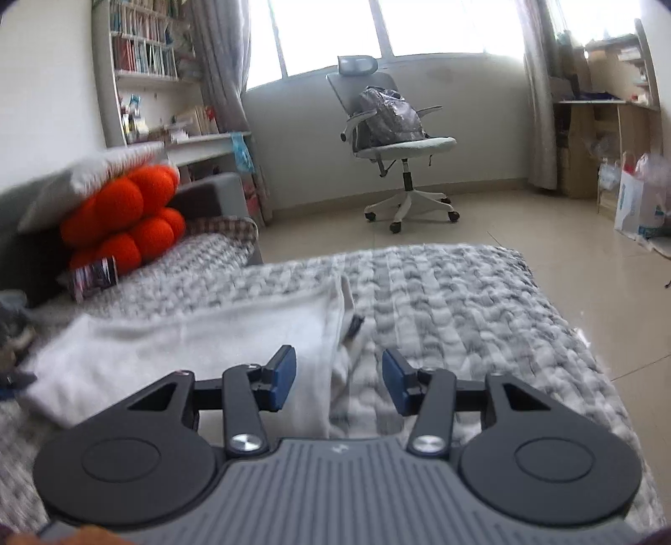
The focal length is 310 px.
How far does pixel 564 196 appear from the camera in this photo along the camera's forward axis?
1.77 metres

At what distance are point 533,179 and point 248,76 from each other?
7.424 feet

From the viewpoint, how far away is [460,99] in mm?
1887

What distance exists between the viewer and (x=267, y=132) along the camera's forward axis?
2135 mm

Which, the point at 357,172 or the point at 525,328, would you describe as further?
the point at 357,172

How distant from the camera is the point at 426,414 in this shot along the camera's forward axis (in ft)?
0.22

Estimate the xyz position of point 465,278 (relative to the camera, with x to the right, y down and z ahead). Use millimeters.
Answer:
(135, 0, 309)

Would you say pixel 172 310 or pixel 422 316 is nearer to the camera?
pixel 422 316

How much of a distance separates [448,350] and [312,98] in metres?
2.27

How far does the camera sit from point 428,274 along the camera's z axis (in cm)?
32.3

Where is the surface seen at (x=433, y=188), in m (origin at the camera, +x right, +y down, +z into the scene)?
(0.718, -0.674, 2.191)

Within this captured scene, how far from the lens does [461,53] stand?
5.679 feet

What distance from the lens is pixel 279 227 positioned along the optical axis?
219.6 cm

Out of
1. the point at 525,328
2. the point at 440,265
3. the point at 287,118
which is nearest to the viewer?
the point at 525,328

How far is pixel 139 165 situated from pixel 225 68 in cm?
157.2

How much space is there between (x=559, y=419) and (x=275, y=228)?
2251 millimetres

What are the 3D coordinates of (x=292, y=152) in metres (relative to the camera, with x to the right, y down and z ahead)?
(-0.328, -0.942, 2.191)

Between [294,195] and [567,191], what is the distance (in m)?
2.06

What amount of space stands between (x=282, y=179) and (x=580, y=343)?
2.32 m

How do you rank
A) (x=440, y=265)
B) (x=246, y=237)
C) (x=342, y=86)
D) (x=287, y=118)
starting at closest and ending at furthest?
(x=440, y=265) → (x=246, y=237) → (x=342, y=86) → (x=287, y=118)

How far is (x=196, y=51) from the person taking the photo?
1.69m

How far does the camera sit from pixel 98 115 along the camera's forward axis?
1.08 m

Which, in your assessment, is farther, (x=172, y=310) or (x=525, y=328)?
(x=172, y=310)
